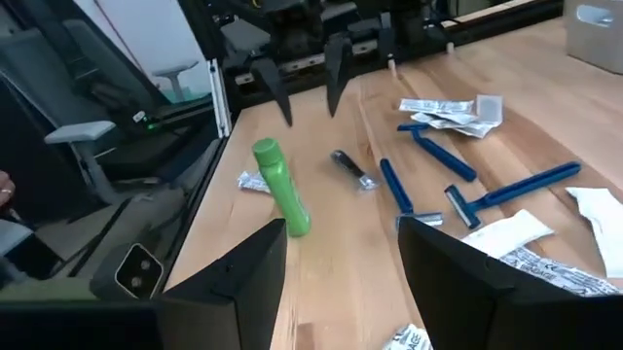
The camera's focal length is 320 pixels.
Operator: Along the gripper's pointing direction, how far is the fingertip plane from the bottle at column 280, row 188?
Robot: Close to 6.0 in.
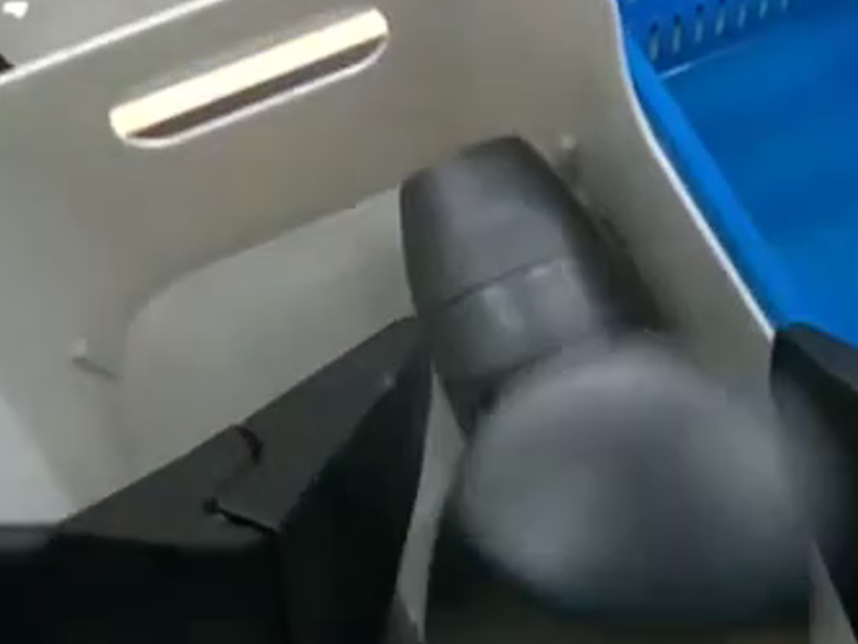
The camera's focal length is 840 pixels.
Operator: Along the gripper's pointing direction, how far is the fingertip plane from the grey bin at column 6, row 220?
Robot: Close to 2.1 in.
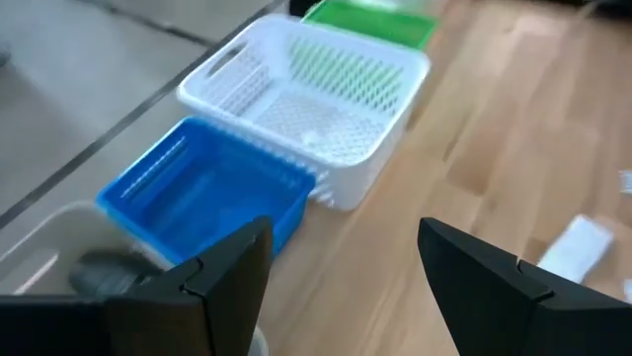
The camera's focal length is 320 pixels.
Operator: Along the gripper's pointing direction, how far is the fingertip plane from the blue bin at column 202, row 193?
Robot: Close to 8.0 in.
